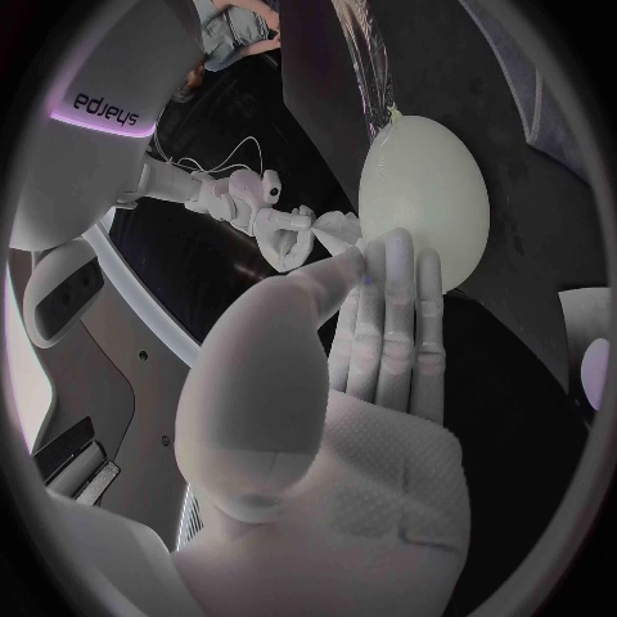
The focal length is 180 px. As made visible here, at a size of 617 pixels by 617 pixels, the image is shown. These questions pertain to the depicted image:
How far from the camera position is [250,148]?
2.553 ft

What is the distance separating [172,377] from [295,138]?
1.406 metres

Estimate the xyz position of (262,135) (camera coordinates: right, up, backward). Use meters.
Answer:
(-0.270, 0.774, -0.765)

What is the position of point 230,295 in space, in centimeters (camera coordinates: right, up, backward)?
(-54.2, 7.5, -109.5)

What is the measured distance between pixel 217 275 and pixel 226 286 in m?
0.082

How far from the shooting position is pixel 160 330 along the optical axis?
954mm

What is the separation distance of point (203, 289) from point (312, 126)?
3.404 feet

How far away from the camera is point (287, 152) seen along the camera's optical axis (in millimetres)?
810

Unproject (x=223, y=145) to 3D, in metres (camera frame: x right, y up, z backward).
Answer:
(-0.503, 0.744, -0.751)

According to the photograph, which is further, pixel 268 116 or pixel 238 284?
pixel 238 284

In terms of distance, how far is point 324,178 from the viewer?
0.872 m

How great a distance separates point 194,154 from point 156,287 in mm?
811

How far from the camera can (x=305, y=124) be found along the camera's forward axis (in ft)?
1.419

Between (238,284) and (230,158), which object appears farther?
(238,284)

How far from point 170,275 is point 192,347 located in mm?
450

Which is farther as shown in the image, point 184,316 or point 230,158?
point 184,316

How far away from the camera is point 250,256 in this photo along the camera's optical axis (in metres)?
1.033

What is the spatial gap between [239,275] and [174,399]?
796 mm

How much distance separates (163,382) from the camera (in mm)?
853

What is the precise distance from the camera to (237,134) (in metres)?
0.742

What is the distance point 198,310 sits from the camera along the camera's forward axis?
1.101m
